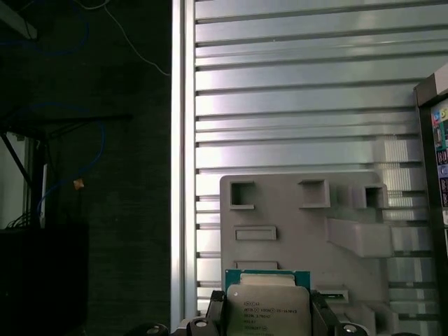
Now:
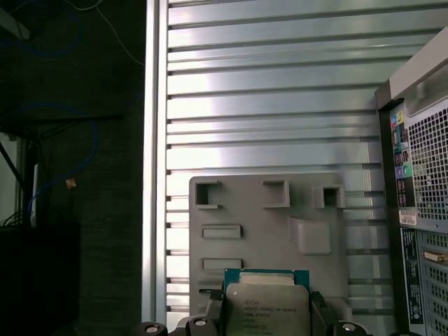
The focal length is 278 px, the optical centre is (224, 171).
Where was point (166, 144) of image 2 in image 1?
[195, 142]
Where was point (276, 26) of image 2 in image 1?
[308, 20]
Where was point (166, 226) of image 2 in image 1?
[196, 227]
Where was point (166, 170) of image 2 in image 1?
[195, 169]
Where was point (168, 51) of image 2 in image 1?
[195, 46]
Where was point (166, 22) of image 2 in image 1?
[192, 16]
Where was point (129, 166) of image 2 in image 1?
[137, 167]
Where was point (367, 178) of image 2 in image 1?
[406, 177]
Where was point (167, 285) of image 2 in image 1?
[198, 289]
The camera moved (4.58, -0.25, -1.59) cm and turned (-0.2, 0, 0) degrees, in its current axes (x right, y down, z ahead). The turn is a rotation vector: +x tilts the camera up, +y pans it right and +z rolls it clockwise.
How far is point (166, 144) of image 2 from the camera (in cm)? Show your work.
Match in image 1: (195, 142)
Lens distortion: small
Without the rotation = (195, 142) rotated by (0.2, 0, 0) degrees = (195, 141)
Disparity in x = 195 − 166 = 29 px
Pixels from centre = 195 − 224 = -29 px
Depth = (focal length × move right − pixels from centre × move ahead) / disparity = (278 × 4.58 − (-29) × (-1.59)) / 29 = (1273.24 − 46.11) / 29 = 1227.13 / 29 = 42.3 cm
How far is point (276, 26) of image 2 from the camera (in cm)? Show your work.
Match in image 1: (308, 20)
Lens distortion: small
Without the rotation = (308, 20) rotated by (0.2, 0, 0) degrees = (308, 19)
Disparity in x = 308 − 276 = 32 px
Pixels from centre = 308 − 224 = 84 px
Depth = (focal length × move right − pixels from centre × move ahead) / disparity = (278 × 4.58 − 84 × (-1.59)) / 32 = (1273.24 − (-133.56)) / 32 = 1406.8 / 32 = 44.0 cm
